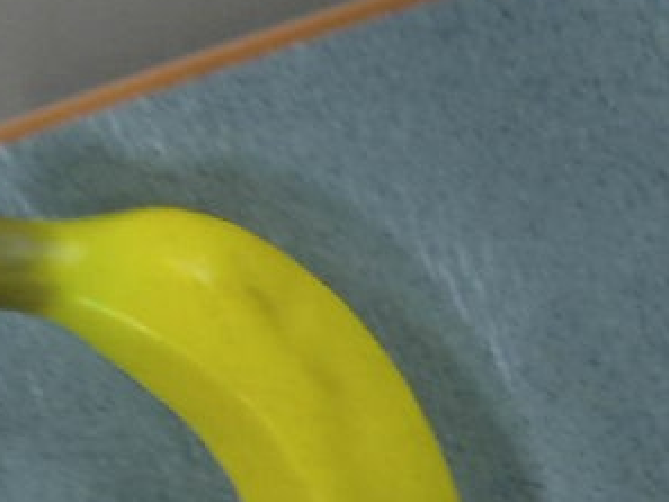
The surface at 339,316 — depth, in centimeters? A rough figure will do.
=> 21 centimeters
How far is the surface at 643,426 from me, looking through this camera, in centimeters? A rough figure will do.
=> 22 centimeters
i need the depth for the surface at 16,480
Answer in centimeters. A rough figure will do.
=> 23 centimeters
Range to the surface at 271,372, in centimeters? A rough figure will do.
=> 21 centimeters
how far the surface at 16,480 from the surface at 643,426
Answer in centimeters. A rough figure will do.
=> 13 centimeters
If I'm looking through this camera, how far away is the surface at 381,12, in centimeters? A rough figure will do.
=> 22 centimeters
Quick one: depth of the surface at 73,275, in centimeters? A rough figure will do.
=> 21 centimeters
depth from camera for the surface at 19,287
Answer in centimeters. A rough figure will do.
=> 20 centimeters
